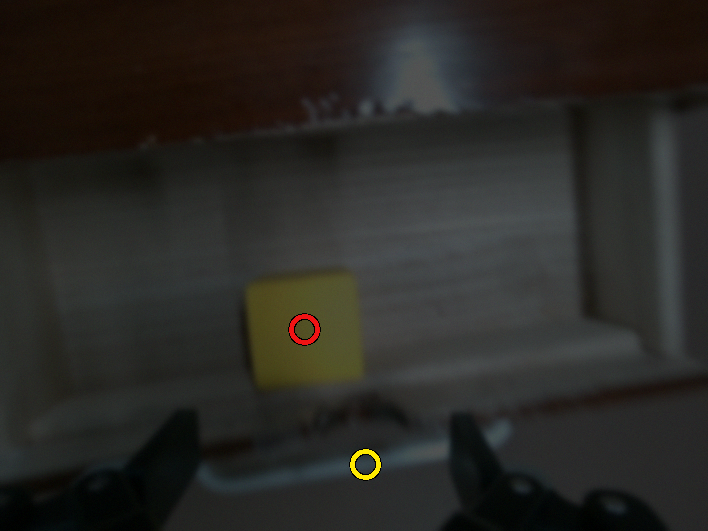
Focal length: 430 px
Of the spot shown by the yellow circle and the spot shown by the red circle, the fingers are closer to the spot shown by the red circle.
